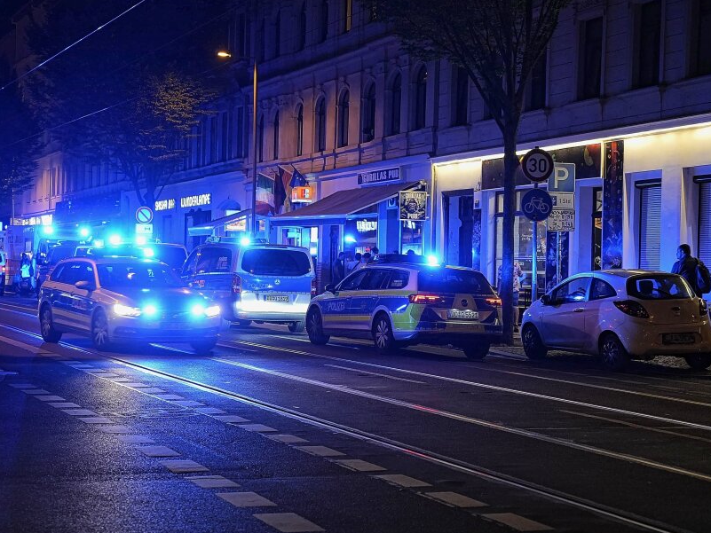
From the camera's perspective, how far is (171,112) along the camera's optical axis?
53.7 meters

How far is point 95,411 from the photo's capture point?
12.9 meters

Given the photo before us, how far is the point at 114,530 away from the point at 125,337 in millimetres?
14371

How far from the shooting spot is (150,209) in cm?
5203

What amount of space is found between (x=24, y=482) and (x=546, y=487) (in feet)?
11.7

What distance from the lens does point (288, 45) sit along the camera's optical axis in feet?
164

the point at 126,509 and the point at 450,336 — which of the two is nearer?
the point at 126,509

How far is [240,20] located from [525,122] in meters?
23.6

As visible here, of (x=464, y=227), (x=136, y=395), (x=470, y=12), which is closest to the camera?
(x=136, y=395)

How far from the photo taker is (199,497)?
811 cm

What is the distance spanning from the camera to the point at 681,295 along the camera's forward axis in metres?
20.2

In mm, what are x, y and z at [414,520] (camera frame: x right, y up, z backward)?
(343, -1491, -7498)

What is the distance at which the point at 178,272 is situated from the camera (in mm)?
30243

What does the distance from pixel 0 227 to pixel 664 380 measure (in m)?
54.8

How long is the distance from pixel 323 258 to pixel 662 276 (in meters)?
27.4

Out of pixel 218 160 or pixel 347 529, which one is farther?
pixel 218 160

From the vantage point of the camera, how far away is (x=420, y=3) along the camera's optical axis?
24841 mm

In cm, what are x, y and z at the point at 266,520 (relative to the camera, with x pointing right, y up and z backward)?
(-52, -148, -740)

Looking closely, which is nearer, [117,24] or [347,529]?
[347,529]

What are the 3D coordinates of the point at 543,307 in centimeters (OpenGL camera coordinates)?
(329, -71, -2239)

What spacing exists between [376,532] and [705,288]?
18.8 metres

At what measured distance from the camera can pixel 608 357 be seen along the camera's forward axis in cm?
2062

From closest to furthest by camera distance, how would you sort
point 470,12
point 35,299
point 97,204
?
point 470,12 < point 35,299 < point 97,204
